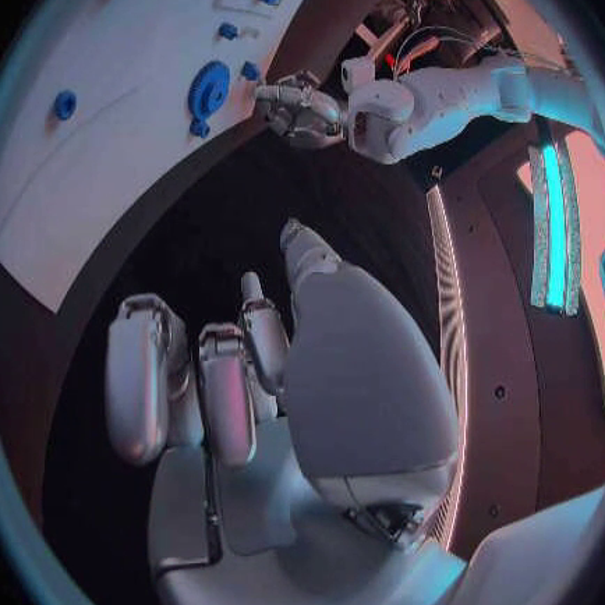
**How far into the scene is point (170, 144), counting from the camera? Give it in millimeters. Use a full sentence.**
Point (170, 144) is at a depth of 158 millimeters.

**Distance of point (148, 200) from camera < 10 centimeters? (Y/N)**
N

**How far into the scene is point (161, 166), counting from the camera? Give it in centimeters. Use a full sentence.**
Along the camera's viewing axis, point (161, 166) is 16.5 centimeters out.

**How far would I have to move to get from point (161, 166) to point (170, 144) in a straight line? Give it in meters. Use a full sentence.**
The distance from point (161, 166) to point (170, 144) is 0.025 meters.

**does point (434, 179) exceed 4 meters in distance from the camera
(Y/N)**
N

